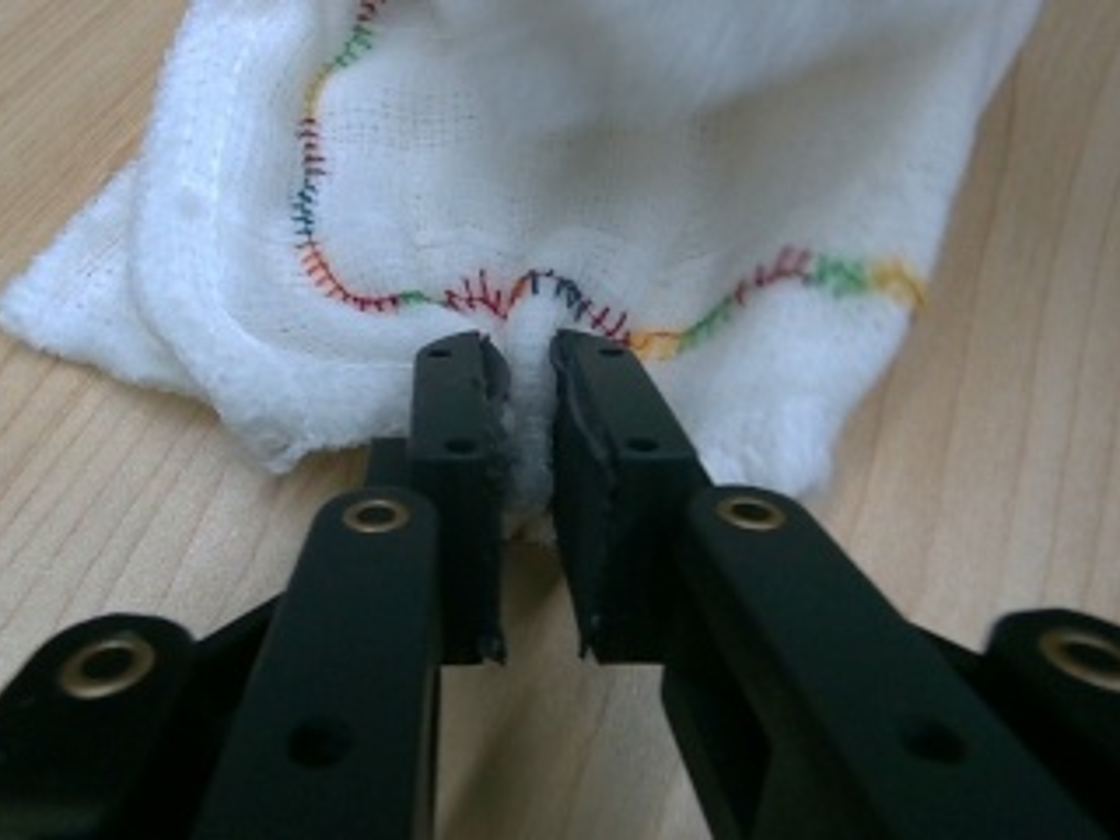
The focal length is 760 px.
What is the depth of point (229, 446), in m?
0.112
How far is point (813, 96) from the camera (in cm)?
9.1
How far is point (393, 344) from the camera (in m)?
0.102
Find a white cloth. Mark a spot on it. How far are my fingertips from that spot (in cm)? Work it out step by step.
Where the fingertips would meet: pixel (538, 463), depth ≈ 11.2 cm
White cloth: pixel (638, 159), depth ≈ 10.2 cm
Forward = object depth - fingertip depth = 10.2 - 11.2 = -1.0 cm
Right of the fingertips ≈ 1.3 cm
Down from the fingertips ≈ -4.2 cm
Straight-line distance = √(forward² + right² + down²) = √((-1.0)² + 1.3² + (-4.2)²) = 4.5 cm
